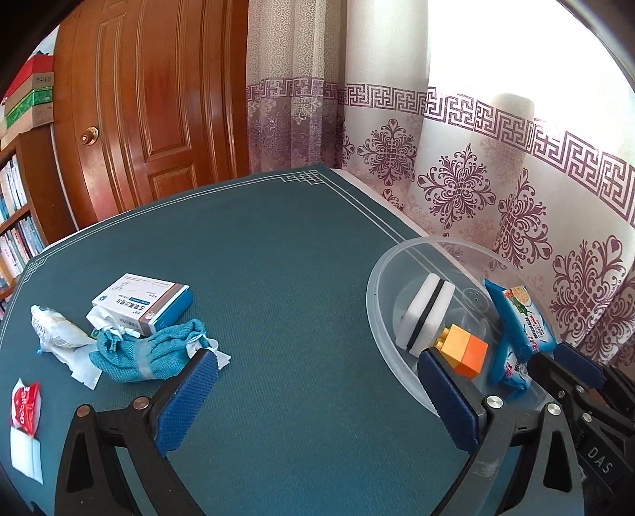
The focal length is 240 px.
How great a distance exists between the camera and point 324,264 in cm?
27.4

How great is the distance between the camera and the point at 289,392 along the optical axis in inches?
6.68

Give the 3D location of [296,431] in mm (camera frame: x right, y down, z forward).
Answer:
(-16, 107, 148)

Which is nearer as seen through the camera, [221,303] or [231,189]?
[221,303]

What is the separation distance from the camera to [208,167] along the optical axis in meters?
0.815

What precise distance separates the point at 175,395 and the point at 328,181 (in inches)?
17.71

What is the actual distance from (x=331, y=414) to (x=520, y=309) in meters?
0.197

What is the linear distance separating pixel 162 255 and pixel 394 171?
1.521 feet

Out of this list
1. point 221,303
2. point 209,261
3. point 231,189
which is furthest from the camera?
point 231,189

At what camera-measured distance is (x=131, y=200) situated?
0.719 meters

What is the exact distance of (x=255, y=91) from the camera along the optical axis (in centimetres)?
47.7

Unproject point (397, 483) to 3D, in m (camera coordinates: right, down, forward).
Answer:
(0.053, 0.140, 0.118)

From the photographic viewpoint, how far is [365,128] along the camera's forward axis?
1.339 feet

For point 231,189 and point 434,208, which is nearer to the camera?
point 434,208

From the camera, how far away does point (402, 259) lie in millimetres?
246

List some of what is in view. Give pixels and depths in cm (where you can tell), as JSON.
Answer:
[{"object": "red packet", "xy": [26, 404]}, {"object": "blue cloth", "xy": [151, 357], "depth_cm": 14.1}, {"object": "tabletop", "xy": [277, 254], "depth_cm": 28.4}]

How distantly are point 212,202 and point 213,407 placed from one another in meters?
0.336

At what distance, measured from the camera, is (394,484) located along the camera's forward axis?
117mm
